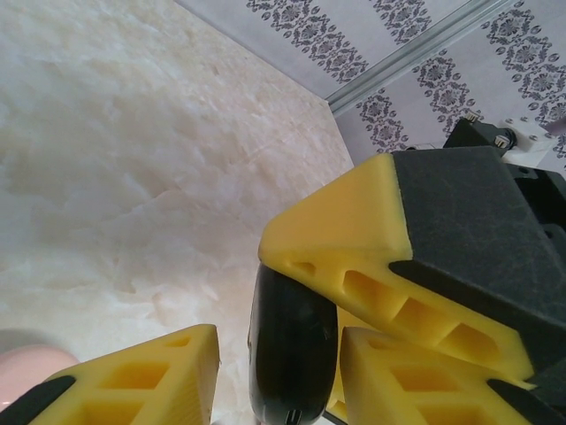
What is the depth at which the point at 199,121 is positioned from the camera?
0.346 m

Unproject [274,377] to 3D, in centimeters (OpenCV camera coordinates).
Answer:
(-0.1, 3.8, 8.2)

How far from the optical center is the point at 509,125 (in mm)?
154

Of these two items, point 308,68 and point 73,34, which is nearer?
point 73,34

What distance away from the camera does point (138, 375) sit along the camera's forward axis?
2.81 inches

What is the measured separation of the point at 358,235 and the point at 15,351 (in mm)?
157

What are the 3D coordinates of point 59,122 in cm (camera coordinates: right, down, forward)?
(-14.1, -6.0, 22.4)

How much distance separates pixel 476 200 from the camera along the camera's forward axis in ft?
0.257

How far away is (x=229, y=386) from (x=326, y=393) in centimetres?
18.3

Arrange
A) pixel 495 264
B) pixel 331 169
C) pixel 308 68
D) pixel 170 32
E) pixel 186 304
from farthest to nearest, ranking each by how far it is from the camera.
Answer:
1. pixel 308 68
2. pixel 331 169
3. pixel 170 32
4. pixel 186 304
5. pixel 495 264

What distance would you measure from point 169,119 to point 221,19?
27.0 cm

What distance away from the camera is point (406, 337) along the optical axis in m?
0.078

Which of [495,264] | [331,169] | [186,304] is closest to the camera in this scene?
[495,264]

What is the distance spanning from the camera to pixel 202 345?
80 millimetres

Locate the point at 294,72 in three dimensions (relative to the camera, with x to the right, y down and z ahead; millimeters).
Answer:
(32, -273, 661)

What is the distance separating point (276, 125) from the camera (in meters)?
0.487

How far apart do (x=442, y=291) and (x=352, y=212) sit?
0.025 m

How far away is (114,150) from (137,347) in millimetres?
208

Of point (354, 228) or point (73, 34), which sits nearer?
point (354, 228)

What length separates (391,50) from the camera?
2.290 ft

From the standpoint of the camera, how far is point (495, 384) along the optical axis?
0.204 ft

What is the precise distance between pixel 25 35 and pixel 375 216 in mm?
272
